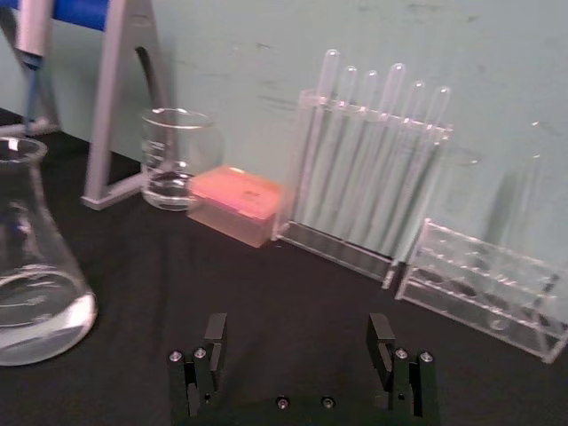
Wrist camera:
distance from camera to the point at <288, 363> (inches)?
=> Approx. 11.4 in
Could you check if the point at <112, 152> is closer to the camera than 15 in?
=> No
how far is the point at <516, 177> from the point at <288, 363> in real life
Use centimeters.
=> Approx. 30.3 cm
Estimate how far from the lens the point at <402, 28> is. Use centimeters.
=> Approx. 36.1 cm
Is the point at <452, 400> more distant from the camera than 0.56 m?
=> No
